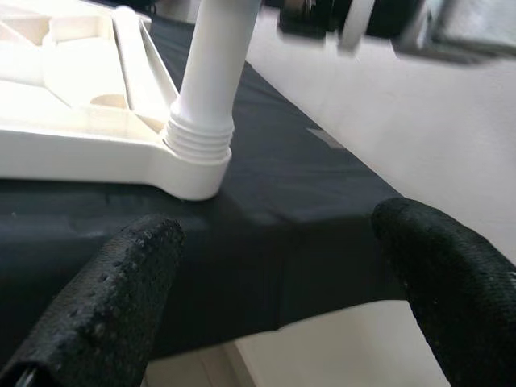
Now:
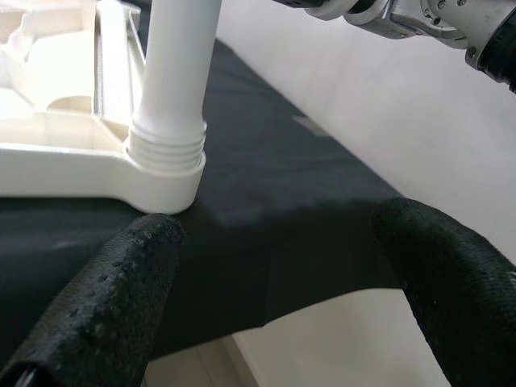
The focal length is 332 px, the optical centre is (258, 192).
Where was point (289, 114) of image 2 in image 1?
[305, 126]
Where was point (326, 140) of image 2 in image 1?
[340, 152]
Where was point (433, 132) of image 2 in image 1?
[443, 146]
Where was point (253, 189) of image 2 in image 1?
[272, 186]
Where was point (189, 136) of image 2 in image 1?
[220, 129]
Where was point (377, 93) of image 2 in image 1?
[390, 109]
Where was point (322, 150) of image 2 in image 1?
[335, 159]
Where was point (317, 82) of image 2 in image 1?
[332, 97]
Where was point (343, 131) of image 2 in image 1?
[355, 143]
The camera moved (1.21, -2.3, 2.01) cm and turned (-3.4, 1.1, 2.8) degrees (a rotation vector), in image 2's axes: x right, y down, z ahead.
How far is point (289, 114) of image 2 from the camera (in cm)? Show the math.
Match in image 1: (305, 126)
Lens distortion: small
Without the rotation = (305, 126) rotated by (3.4, -1.1, -2.8) degrees = (295, 103)
Shift in y = 103 - 114 = -11 px
Pixels from centre = 103 - 192 = -89 px
Depth = (focal length × move down - pixels from centre × move ahead) / shift = (332 × (-2.3) - (-89) × 2.01) / (-11) = (-763.6 - (-178.89)) / (-11) = -584.71 / (-11) = 53.2 cm
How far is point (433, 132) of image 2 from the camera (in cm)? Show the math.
Match in image 1: (443, 146)
Lens distortion: small
Without the rotation = (443, 146) rotated by (3.4, -1.1, -2.8) degrees = (434, 117)
Shift in y = 117 - 132 = -15 px
Pixels from centre = 117 - 192 = -75 px
Depth = (focal length × move down - pixels from centre × move ahead) / shift = (332 × (-2.3) - (-75) × 2.01) / (-15) = (-763.6 - (-150.75)) / (-15) = -612.85 / (-15) = 40.9 cm
